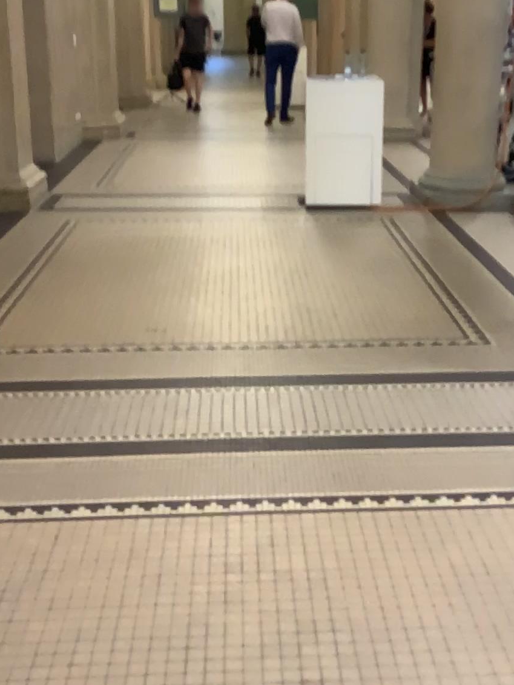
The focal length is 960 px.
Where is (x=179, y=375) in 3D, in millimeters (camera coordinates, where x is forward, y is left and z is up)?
(3910, 311, -130)

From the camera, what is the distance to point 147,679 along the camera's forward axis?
2224 mm

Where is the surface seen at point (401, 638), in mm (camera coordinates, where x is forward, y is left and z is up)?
(2344, -345, -699)

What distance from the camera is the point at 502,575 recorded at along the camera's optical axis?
2.58 m

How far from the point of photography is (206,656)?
229cm

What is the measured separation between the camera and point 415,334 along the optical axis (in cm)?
434

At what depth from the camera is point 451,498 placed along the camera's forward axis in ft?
9.77

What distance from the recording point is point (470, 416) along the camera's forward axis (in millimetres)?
3523

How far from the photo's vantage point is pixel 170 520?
9.45 feet

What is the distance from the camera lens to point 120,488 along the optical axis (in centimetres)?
306

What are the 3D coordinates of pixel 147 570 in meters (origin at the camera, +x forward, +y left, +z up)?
(2.63, 0.29, -0.60)

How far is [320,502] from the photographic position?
2.97m
